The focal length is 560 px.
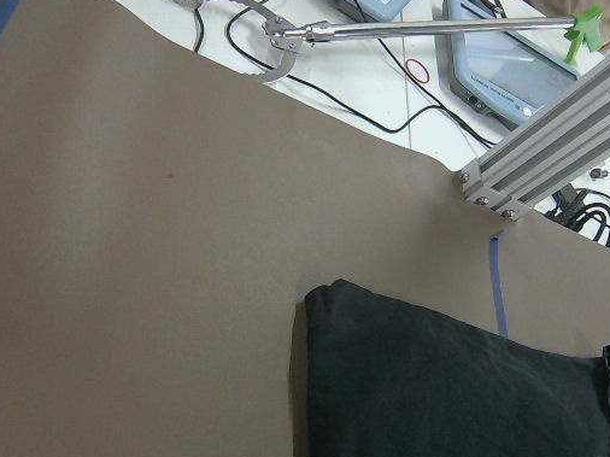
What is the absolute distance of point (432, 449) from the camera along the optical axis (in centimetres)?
34.2

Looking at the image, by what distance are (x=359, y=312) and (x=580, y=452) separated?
0.207 m

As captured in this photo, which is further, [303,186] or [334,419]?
[303,186]

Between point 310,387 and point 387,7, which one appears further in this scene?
point 387,7

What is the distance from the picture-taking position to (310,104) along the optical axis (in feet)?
2.054

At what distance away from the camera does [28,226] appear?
0.956 feet

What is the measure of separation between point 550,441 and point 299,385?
204 millimetres

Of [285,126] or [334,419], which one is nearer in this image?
[334,419]

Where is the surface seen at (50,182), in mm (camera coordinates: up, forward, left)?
(25, 309, 139)

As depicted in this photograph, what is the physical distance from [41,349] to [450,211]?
0.333 m

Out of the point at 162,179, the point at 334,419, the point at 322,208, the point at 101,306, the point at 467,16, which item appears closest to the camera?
the point at 101,306

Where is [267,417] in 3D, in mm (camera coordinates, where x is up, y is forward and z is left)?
(-104, 305, 21)

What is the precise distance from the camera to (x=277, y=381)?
1.046ft

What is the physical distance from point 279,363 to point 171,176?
133 millimetres

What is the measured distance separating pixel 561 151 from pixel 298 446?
0.300 m

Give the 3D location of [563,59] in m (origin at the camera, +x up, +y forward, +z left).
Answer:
(0.312, 1.035, -0.477)

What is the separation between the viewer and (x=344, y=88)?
67.2 cm

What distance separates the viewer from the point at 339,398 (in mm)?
326

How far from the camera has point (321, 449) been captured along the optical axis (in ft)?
1.002

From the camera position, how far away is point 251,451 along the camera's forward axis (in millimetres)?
290

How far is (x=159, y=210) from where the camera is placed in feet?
1.100

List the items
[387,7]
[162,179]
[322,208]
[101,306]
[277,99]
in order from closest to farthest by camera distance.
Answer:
[101,306], [162,179], [322,208], [277,99], [387,7]

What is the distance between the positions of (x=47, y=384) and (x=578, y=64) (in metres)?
1.090
